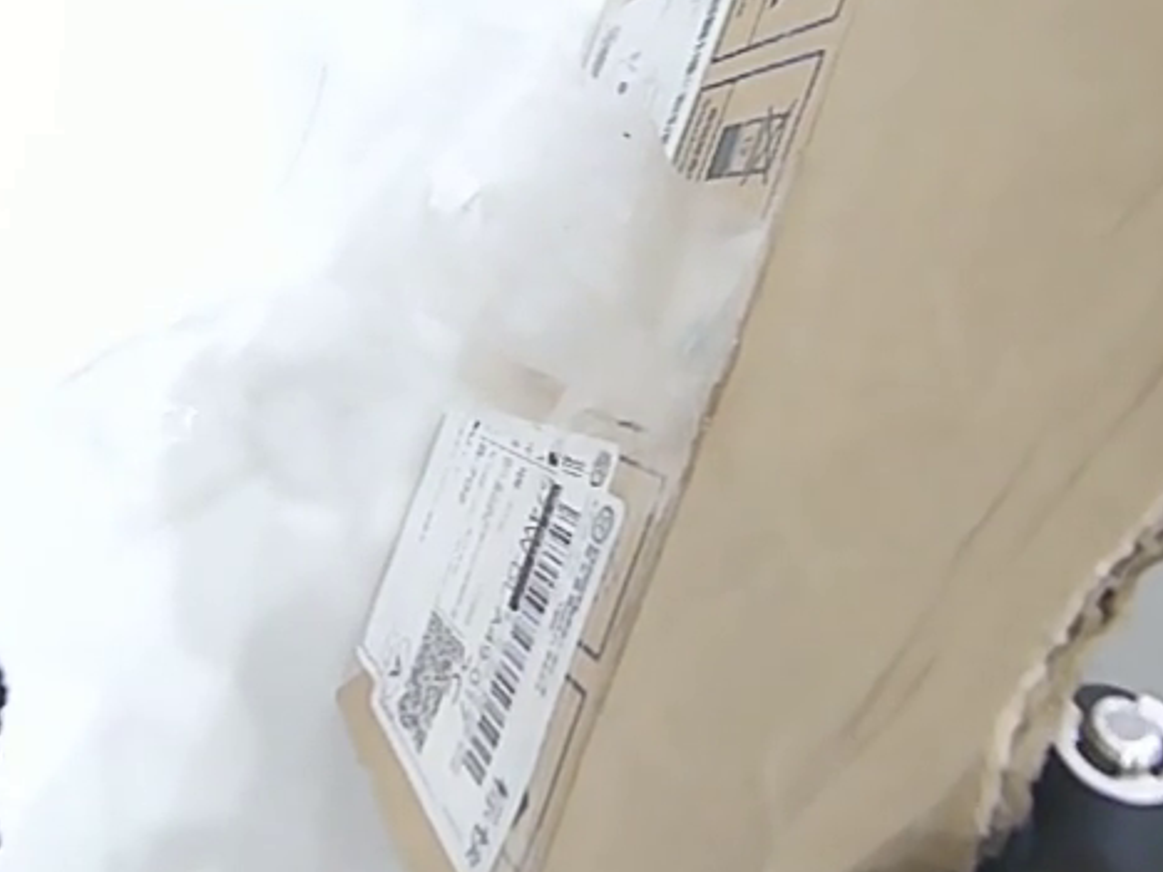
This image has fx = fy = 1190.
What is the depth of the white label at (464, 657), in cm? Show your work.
True size ~ 8.2 cm
Edges: (416, 789), (548, 430)
Size in pixels = sqrt((548 - 416)**2 + (789 - 430)**2) = 382 px
Distance = focal length * true size / size in pixels = 1190 * 8.2 / 382 = 25.5 cm
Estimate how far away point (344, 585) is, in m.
0.337
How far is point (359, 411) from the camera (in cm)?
33.5
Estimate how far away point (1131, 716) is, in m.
0.085
